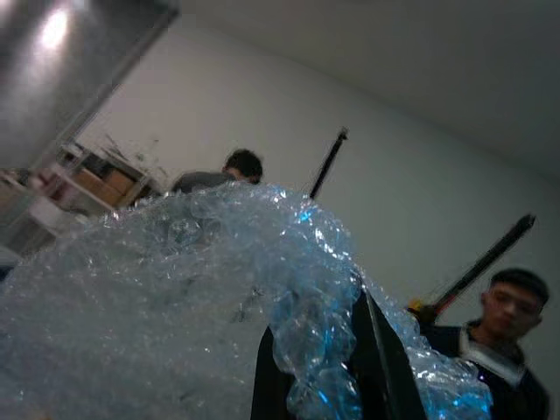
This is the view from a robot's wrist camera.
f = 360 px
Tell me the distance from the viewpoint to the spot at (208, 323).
Approximately 4.9 inches.
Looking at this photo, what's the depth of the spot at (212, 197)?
I'd estimate 5.9 inches.
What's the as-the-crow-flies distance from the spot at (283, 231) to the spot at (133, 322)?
The distance is about 3.2 inches.
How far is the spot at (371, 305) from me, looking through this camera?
About 3.3 inches from the camera.
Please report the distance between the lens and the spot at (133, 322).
Around 5.6 inches.
